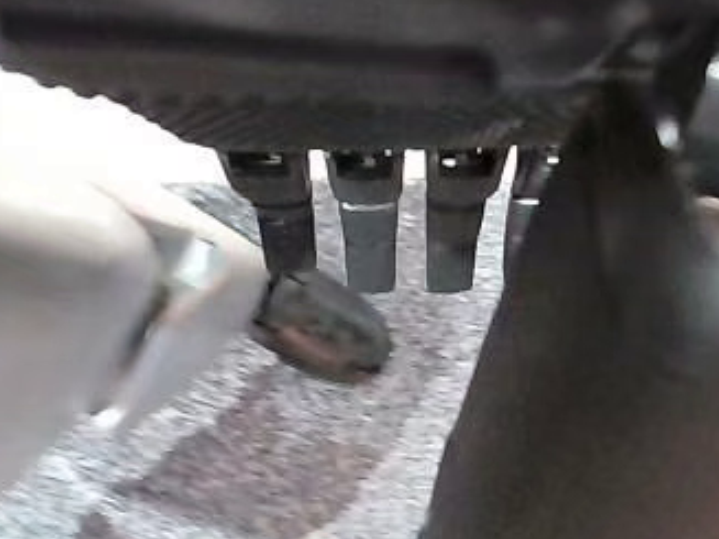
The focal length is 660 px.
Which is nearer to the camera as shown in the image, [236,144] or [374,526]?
[236,144]

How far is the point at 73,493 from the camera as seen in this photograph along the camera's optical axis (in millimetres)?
500

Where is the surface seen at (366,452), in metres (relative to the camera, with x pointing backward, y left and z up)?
(-0.517, -0.005, -0.145)

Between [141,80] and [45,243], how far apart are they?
80 mm

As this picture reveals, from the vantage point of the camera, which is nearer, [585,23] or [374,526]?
[585,23]

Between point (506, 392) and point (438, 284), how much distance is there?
0.124m

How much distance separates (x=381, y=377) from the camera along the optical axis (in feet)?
1.702

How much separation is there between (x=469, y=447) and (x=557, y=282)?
27 millimetres

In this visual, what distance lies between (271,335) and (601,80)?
427 mm

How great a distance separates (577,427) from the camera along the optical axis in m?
0.062

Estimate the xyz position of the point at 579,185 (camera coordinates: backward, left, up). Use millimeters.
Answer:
(-62, -21, 8)

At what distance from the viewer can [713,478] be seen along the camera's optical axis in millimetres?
56

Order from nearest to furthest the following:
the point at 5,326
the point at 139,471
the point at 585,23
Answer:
1. the point at 585,23
2. the point at 5,326
3. the point at 139,471

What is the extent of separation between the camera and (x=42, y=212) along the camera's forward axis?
0.137m

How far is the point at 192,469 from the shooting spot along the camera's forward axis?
50.6 centimetres

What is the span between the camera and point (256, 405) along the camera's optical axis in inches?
20.09

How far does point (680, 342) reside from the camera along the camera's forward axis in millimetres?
52

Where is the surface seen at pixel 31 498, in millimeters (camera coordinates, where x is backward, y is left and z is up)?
(-498, 235, -167)

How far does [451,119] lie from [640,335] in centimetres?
3.0

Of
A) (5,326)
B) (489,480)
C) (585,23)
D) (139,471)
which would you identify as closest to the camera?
(585,23)

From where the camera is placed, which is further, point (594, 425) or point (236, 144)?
point (236, 144)

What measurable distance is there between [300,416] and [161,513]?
12.3 cm

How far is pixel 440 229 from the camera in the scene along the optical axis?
0.158 m
